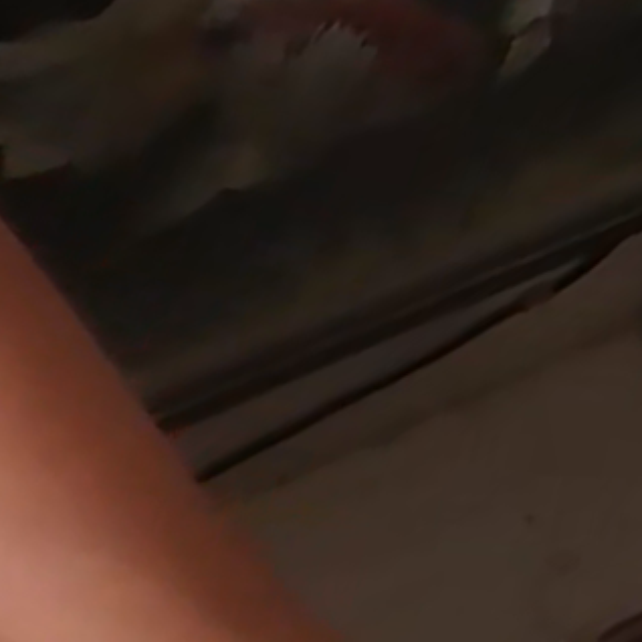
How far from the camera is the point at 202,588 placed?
0.263 meters

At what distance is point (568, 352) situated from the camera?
1.373m

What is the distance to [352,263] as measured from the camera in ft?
3.327

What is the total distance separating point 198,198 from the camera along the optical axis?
2.988 feet

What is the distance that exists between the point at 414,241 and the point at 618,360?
0.428 m

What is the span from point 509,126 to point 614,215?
205 mm

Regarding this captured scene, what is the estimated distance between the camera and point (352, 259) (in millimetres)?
1010

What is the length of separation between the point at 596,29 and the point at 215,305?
1.110ft

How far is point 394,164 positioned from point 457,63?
8.5 centimetres

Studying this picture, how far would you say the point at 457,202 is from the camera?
101.3 cm

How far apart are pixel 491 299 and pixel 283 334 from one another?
222 mm

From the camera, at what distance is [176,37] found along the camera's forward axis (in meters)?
0.798

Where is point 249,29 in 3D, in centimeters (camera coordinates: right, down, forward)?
(-4.4, -17.7, 81.1)

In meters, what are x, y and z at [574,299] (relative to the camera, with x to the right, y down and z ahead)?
(0.240, -0.021, 1.281)

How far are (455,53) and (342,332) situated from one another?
27.6 cm

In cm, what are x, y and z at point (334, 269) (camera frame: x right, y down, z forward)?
(1.0, -3.9, 101.1)

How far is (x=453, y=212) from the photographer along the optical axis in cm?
102.2

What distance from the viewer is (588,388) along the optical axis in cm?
139.4
